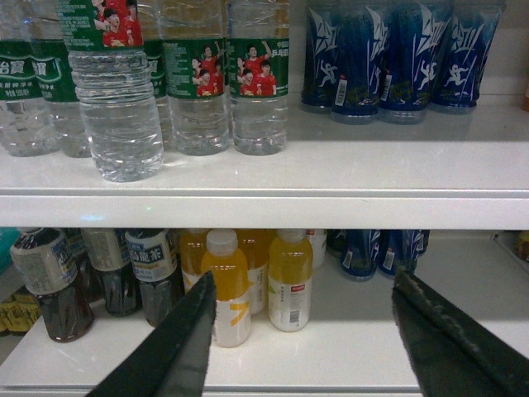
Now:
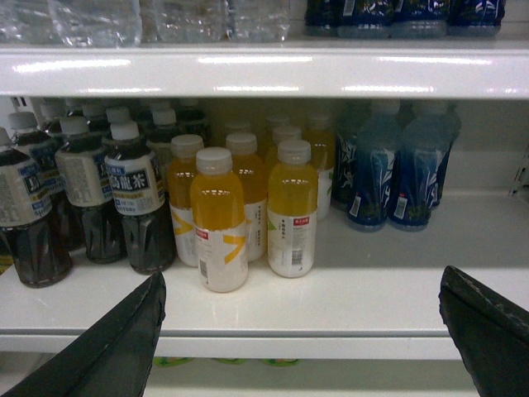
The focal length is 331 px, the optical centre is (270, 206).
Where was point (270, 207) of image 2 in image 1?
[270, 274]
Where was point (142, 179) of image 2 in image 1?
[158, 252]
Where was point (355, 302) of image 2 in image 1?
[346, 357]
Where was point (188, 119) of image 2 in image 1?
hidden
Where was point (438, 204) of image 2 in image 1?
[424, 252]
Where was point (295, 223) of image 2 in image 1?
[292, 290]
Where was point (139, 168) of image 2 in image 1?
[156, 244]
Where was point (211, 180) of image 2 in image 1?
[219, 259]
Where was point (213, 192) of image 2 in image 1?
[221, 267]
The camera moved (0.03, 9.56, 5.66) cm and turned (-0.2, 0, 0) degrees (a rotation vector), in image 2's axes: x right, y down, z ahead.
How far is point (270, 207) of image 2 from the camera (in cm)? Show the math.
Same point in image 1: (270, 274)
Lens distortion: small
Corrected for the turn = (270, 274) rotated by (0.2, 0, 0) degrees = (270, 273)
Shift in y = 273 - 207 = 66 px
Pixels from centre = 273 - 206 = 67 px
Depth = (focal length * move down - pixels from centre * move ahead) / shift = (331 * 9.56 - 67 * 5.66) / 66 = (3164.36 - 379.22) / 66 = 2785.14 / 66 = 42.2 cm
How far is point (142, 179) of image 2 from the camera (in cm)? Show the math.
Same point in image 1: (158, 252)
Lens distortion: small
Corrected for the turn = (158, 252) rotated by (0.2, 0, 0) degrees = (158, 251)
Shift in y = 251 - 179 = 72 px
Pixels from centre = 251 - 206 = 45 px
Depth = (focal length * move down - pixels from centre * move ahead) / shift = (331 * 9.56 - 45 * 5.66) / 72 = (3164.36 - 254.7) / 72 = 2909.66 / 72 = 40.4 cm
